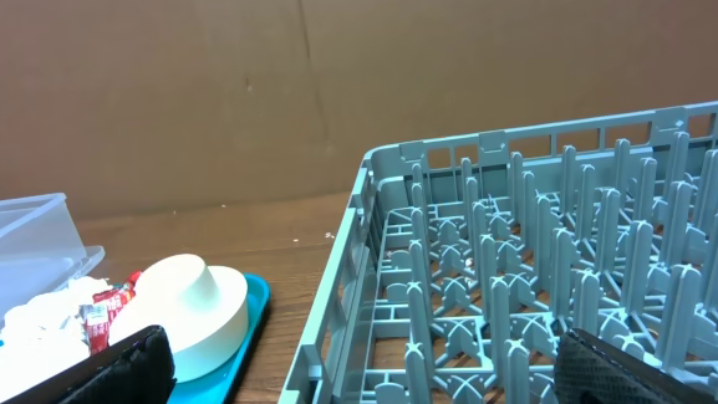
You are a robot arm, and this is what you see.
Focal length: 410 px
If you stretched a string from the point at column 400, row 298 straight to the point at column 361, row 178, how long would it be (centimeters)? 13.0 centimeters
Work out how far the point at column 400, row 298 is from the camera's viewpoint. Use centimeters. 37.6 centimeters
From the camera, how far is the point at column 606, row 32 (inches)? 20.0 inches
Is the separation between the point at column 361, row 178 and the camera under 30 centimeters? Nope
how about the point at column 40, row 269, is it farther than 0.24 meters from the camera Yep
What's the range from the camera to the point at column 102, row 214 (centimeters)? 76.6 centimeters
